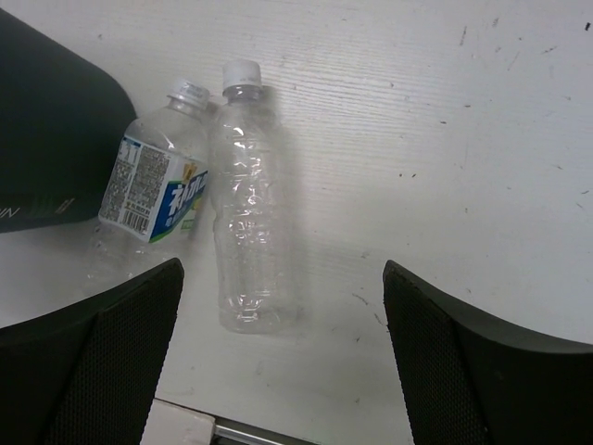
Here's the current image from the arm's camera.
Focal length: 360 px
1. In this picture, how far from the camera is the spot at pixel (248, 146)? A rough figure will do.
The depth of the spot at pixel (248, 146) is 29 cm.
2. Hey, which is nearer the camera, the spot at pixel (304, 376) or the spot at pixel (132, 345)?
Measured from the camera, the closer of the spot at pixel (304, 376) and the spot at pixel (132, 345) is the spot at pixel (132, 345).
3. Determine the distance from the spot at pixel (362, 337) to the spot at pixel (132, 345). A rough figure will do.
The real-world distance between the spot at pixel (362, 337) and the spot at pixel (132, 345) is approximately 24 cm.
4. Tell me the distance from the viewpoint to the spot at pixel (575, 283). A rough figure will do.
The spot at pixel (575, 283) sits 28 cm from the camera.
